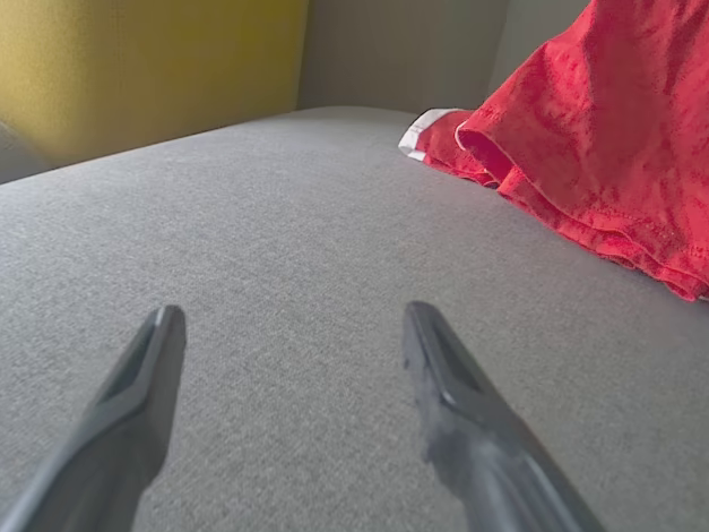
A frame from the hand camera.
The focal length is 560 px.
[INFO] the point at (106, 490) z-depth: 7 centimeters
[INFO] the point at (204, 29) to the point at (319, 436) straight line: 46 centimeters
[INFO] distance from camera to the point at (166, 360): 9 centimeters
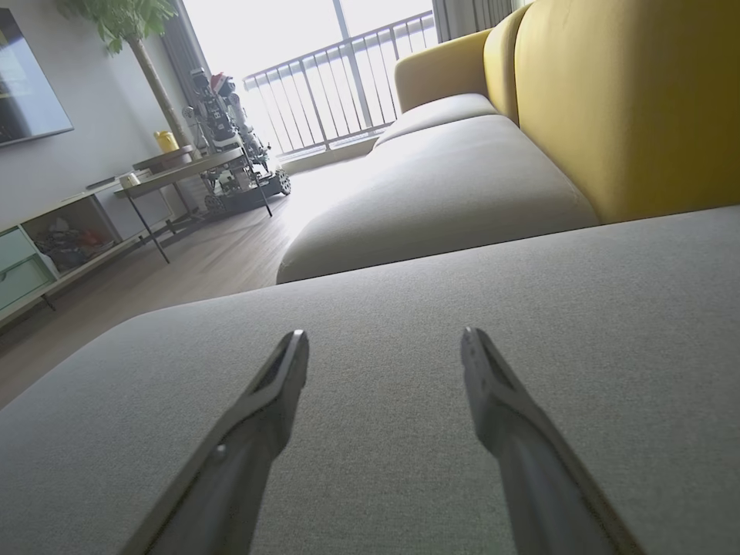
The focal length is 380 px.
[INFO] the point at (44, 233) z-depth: 226 centimeters
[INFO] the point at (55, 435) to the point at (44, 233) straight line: 255 centimeters
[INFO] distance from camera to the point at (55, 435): 35 centimeters
